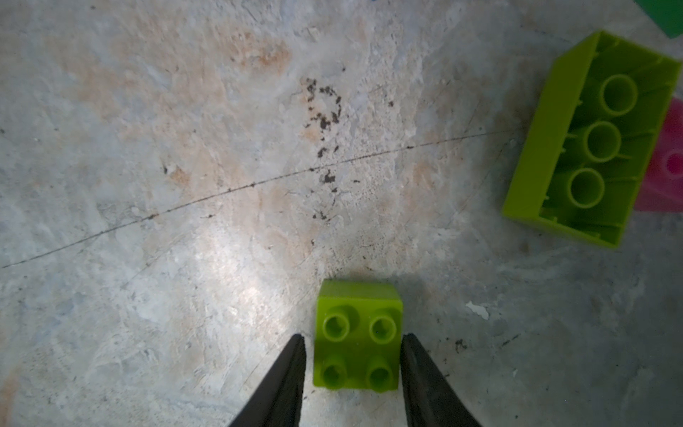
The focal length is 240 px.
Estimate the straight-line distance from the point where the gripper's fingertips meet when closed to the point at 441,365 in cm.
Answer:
4.5

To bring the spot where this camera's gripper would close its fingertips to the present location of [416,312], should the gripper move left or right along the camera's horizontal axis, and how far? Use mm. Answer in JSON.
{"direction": "right", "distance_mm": 30}

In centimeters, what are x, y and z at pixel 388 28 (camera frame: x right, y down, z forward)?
(1.7, -7.2, 10.1)

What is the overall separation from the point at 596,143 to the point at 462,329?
0.084m

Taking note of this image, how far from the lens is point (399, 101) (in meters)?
0.102

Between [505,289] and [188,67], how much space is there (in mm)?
163

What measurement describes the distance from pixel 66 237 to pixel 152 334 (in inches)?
2.07

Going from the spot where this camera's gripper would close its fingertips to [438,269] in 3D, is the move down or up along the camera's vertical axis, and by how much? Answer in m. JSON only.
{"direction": "up", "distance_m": 0.027}

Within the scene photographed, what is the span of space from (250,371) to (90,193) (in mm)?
99

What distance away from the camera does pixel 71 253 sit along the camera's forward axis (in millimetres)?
102

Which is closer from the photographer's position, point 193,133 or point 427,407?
point 427,407

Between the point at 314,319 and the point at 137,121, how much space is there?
0.108 meters

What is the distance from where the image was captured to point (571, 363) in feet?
0.357

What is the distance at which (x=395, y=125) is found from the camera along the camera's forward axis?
103mm

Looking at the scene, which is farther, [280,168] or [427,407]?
[280,168]

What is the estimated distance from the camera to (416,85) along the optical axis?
4.03 inches

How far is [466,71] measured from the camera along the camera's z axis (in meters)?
0.102

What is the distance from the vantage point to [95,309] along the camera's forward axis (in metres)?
0.103

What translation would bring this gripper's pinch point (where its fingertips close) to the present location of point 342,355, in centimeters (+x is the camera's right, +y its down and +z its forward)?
(-0.3, -0.1, -0.7)

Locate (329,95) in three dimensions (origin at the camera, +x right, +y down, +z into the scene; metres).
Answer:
(-0.008, -0.046, 0.102)

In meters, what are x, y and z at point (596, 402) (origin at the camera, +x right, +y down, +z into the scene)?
(0.114, 0.082, 0.110)

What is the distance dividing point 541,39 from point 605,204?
0.227 feet

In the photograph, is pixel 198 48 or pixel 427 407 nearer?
pixel 427 407

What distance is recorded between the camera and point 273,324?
0.344 ft

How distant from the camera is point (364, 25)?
0.101 m
